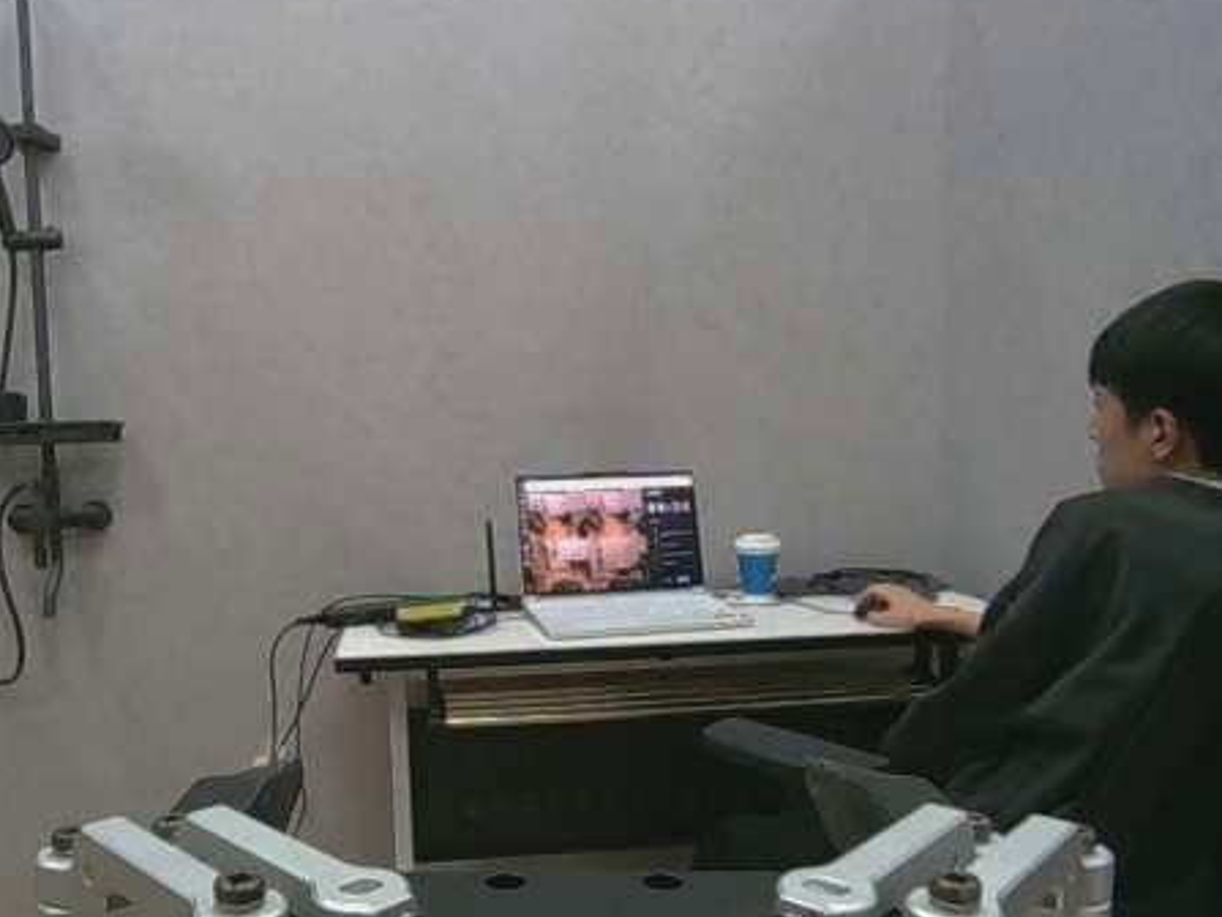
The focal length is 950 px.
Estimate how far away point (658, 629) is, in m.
1.528
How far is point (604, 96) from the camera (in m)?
1.872
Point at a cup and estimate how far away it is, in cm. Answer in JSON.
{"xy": [756, 552], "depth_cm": 176.4}
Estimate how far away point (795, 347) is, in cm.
195.6
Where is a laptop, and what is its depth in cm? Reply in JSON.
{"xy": [612, 539], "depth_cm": 173.8}
